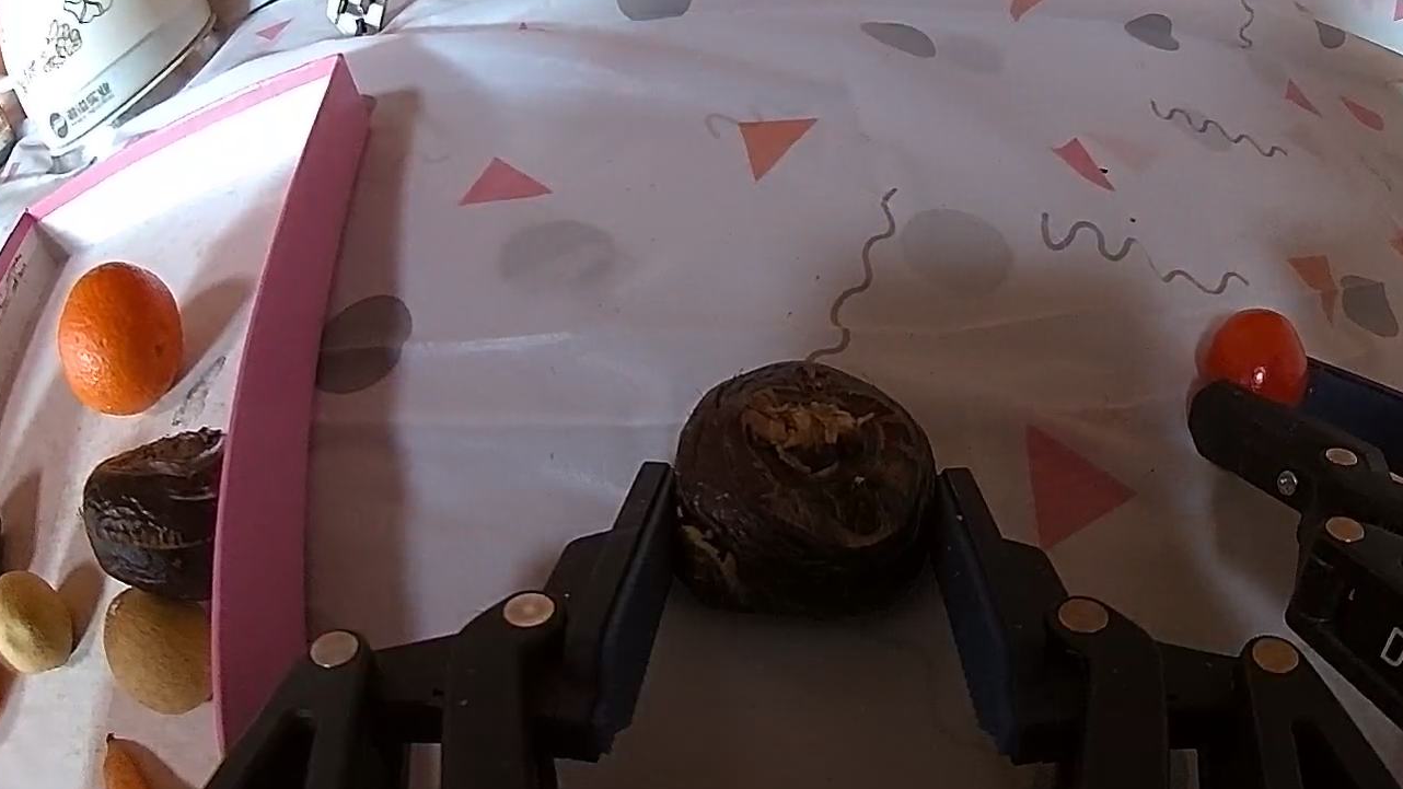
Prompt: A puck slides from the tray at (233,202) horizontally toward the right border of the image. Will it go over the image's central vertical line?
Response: Yes.

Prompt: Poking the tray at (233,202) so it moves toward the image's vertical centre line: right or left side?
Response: Left.

